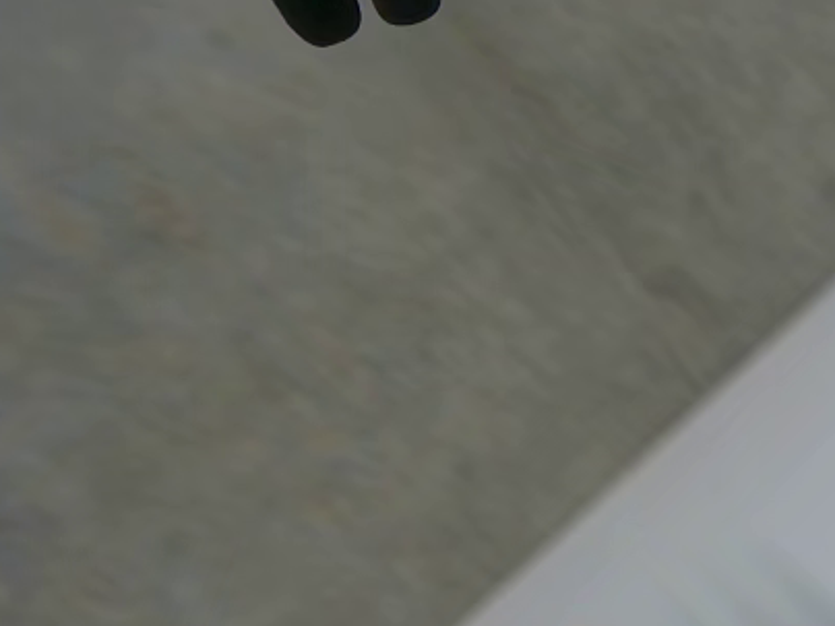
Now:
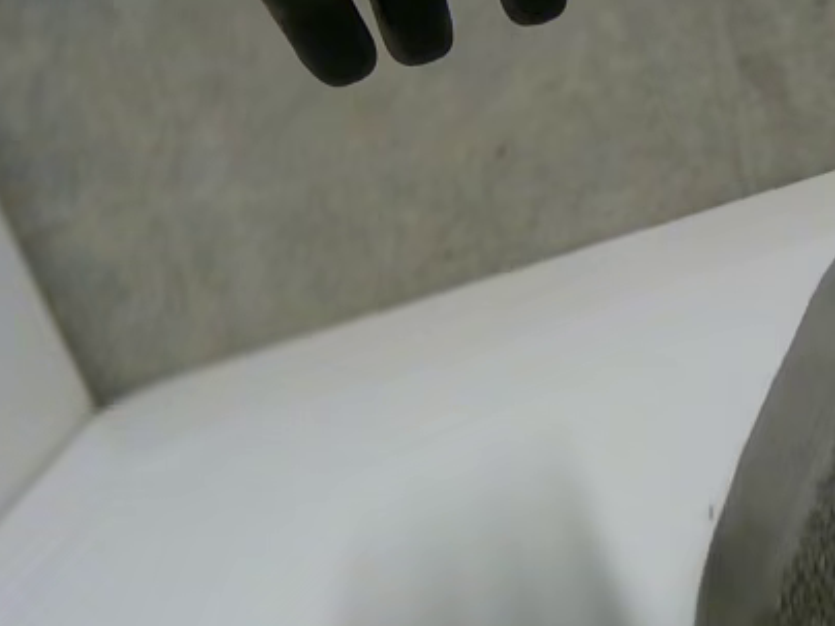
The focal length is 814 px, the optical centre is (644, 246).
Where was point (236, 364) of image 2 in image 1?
out of view
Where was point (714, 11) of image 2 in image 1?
[603, 252]
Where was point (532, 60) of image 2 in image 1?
[456, 377]
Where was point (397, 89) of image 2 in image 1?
[344, 463]
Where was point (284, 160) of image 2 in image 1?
[266, 575]
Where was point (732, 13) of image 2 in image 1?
[621, 246]
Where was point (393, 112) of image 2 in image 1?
[349, 484]
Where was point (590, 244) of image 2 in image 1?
[581, 512]
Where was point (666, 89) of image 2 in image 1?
[590, 342]
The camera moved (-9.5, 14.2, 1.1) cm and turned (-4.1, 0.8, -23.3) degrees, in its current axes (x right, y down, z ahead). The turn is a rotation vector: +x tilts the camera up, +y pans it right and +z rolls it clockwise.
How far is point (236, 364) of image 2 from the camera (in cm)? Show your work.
In image 1: out of view, so can't triangulate
Estimated depth ≈ 63.2 cm
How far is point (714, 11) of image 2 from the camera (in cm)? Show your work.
In image 1: (603, 252)
Lens distortion: small
Without the rotation = (603, 252) rotated by (4.1, -0.8, 23.3) degrees = (604, 176)
Disparity in y = 176 − 11 = 165 px
Pixels from centre = 176 − 246 = -70 px
Depth = (focal length × move down − pixels from centre × move ahead) ÷ disparity = (814 × 14.2 − (-70) × 1.1) ÷ 165 = (11558.8 − (-77)) ÷ 165 = 11635.8 ÷ 165 = 70.5 cm
